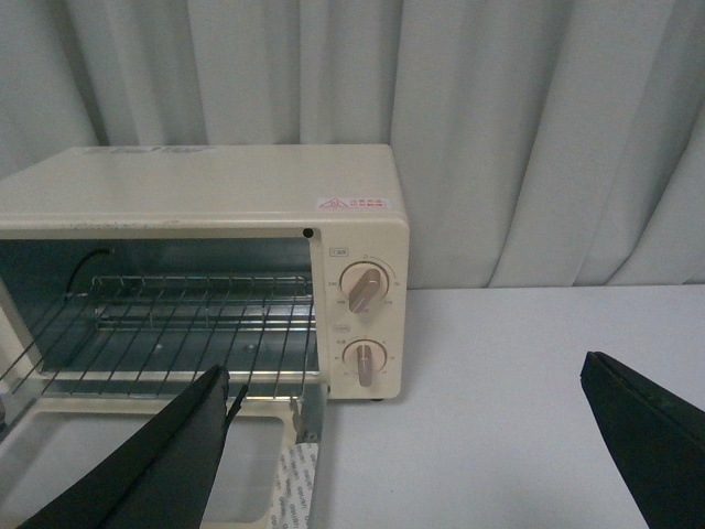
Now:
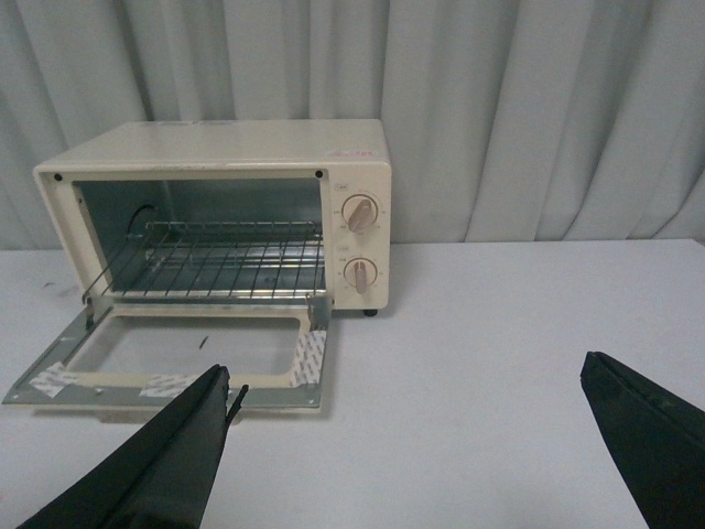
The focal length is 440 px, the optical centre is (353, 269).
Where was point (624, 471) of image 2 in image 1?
on the gripper
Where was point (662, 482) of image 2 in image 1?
on the gripper
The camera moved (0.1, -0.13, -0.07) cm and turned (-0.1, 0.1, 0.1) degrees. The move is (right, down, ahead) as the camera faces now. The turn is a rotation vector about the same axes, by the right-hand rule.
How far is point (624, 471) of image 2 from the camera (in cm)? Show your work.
Same point in image 1: it moves with the camera, so can't triangulate
Depth by eye ≈ 8.8 cm
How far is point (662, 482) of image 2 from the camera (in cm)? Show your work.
Same point in image 1: it moves with the camera, so can't triangulate
Depth by eye ≈ 7.8 cm
